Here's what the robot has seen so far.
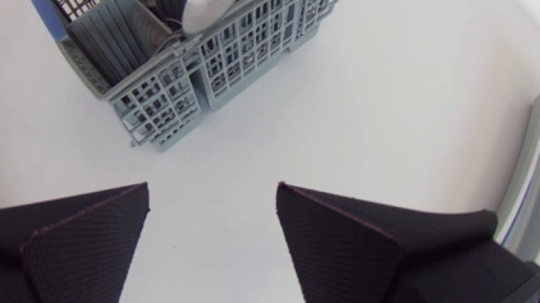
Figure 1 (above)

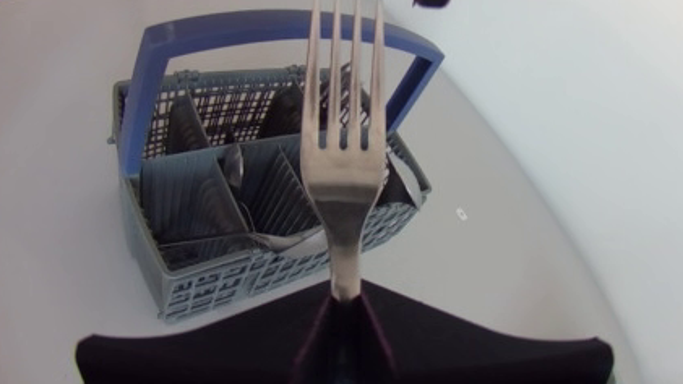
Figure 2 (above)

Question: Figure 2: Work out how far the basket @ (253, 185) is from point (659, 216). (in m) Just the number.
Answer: 0.671

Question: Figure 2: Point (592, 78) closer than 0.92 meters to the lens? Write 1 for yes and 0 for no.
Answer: 1

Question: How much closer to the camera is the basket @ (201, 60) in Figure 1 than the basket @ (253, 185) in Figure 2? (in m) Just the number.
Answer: 0.110

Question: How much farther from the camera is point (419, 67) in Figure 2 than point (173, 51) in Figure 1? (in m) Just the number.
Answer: 0.121

